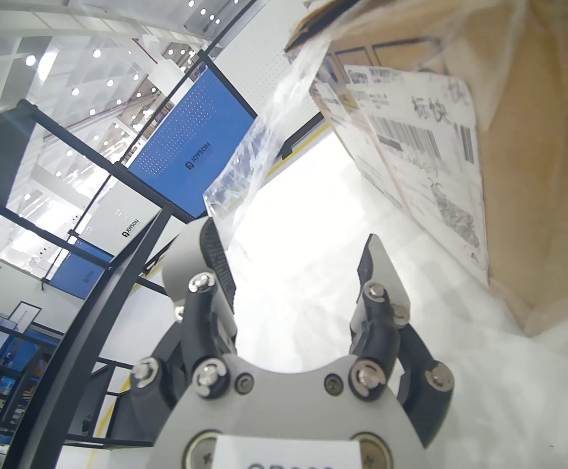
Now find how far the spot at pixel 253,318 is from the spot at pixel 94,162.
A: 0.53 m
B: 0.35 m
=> A
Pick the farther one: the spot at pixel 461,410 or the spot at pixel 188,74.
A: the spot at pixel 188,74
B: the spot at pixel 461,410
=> A
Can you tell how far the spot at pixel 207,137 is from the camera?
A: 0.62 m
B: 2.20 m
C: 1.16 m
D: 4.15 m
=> B
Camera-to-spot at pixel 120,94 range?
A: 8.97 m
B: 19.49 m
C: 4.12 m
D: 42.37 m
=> C
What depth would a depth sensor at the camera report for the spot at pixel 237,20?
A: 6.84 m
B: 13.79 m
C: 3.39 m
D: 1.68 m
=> D
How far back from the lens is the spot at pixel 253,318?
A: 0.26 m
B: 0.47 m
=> A
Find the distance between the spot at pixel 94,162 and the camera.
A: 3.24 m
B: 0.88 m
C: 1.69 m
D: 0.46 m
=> D
